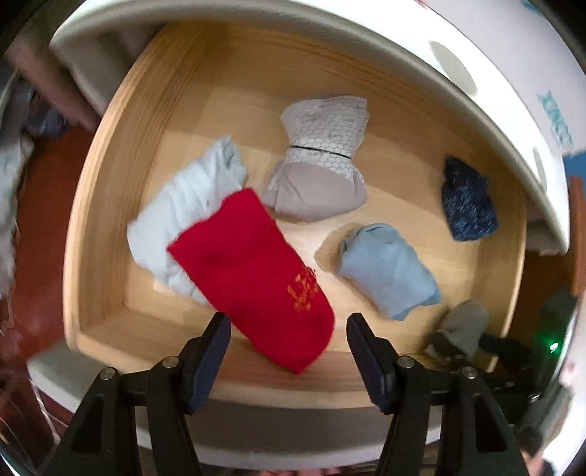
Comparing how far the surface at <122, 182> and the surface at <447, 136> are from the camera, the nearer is the surface at <122, 182>.
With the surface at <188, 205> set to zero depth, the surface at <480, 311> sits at 4.3 centimeters.
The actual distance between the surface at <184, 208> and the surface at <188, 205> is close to 0.4 centimeters.
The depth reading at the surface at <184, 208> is 14.0 centimeters.
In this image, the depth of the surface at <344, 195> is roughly 15.9 centimeters.
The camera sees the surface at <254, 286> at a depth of 13.9 centimeters.
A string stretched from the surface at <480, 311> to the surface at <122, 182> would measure 35.2 centimeters.
